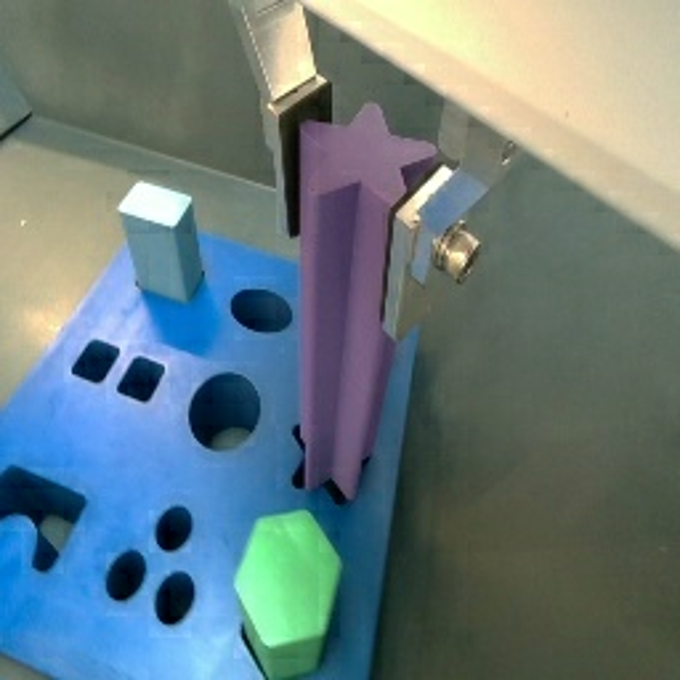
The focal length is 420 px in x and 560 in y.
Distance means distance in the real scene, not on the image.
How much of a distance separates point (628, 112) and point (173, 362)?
0.255 meters

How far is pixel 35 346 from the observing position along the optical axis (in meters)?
0.325

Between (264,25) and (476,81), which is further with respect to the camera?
(264,25)

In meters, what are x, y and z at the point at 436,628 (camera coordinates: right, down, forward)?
(0.053, 0.109, 0.208)

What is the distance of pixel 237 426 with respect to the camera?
297 millimetres

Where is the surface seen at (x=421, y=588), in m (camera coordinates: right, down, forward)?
(0.049, 0.102, 0.226)

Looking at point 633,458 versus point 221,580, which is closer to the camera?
point 633,458

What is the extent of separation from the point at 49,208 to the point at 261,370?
295 mm

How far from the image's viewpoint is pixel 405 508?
260 millimetres

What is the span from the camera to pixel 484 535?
0.214 m

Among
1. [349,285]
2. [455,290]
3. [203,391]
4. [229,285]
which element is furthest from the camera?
[455,290]

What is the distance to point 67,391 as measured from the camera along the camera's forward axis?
0.250 m

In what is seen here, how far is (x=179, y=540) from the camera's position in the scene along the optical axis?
0.767 ft

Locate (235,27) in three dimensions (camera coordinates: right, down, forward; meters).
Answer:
(-0.093, -0.225, 0.395)

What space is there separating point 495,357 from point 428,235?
0.625 feet

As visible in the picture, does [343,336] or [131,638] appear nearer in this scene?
[343,336]

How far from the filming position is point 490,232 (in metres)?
0.345

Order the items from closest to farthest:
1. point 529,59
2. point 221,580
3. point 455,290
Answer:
point 529,59, point 221,580, point 455,290

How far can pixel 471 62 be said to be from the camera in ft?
0.241

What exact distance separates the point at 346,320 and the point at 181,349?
0.158m

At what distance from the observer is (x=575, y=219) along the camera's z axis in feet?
0.914

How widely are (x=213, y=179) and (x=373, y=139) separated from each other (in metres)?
0.364
